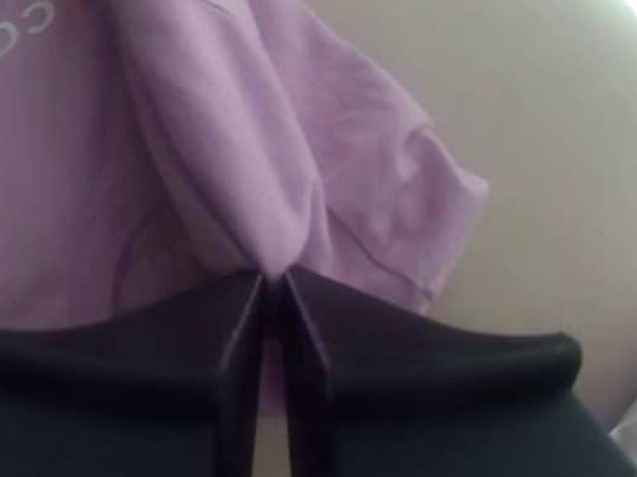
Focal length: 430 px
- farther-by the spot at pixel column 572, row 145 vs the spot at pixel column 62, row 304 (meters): 0.039
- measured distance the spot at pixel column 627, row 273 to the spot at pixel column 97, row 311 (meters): 0.251
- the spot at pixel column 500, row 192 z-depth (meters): 0.179
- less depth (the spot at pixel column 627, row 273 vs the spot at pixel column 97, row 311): spot at pixel column 97, row 311
